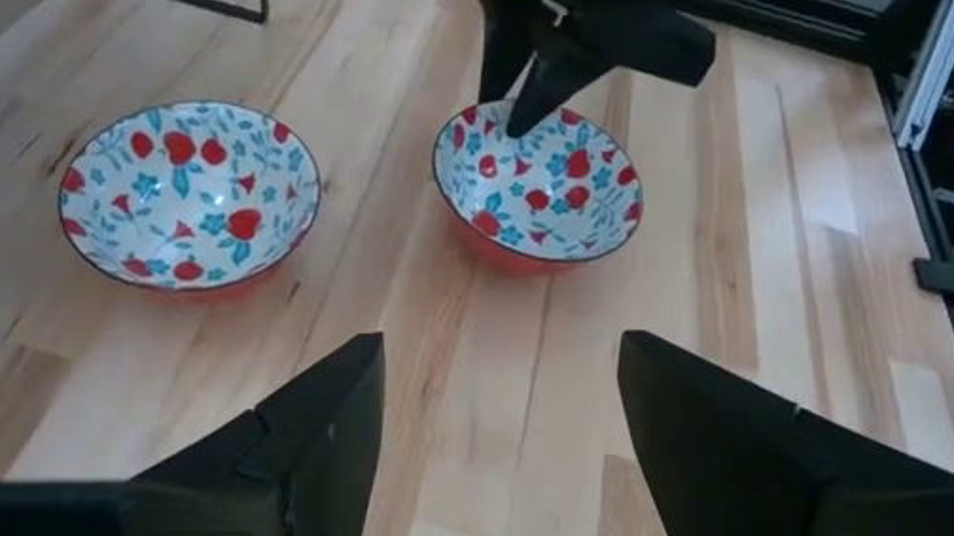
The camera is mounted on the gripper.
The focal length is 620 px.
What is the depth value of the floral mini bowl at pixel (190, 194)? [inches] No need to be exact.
I'd estimate 14 in.

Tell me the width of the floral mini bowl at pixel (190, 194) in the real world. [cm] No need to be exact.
12 cm

